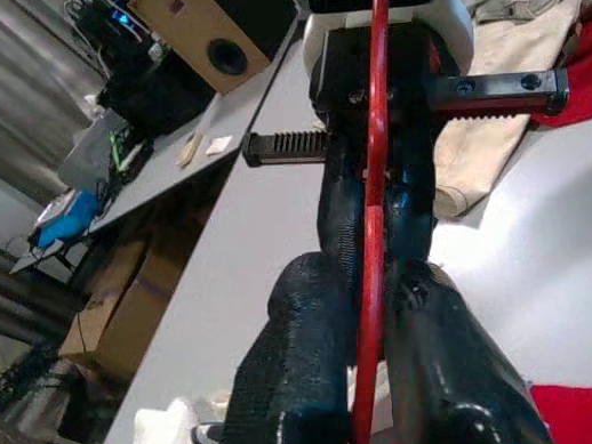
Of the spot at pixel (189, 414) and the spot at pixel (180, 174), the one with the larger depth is the spot at pixel (180, 174).
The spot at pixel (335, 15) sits 170 mm from the camera.
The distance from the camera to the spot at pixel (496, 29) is 514 mm.
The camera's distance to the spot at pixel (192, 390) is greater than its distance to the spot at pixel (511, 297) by 226 mm.
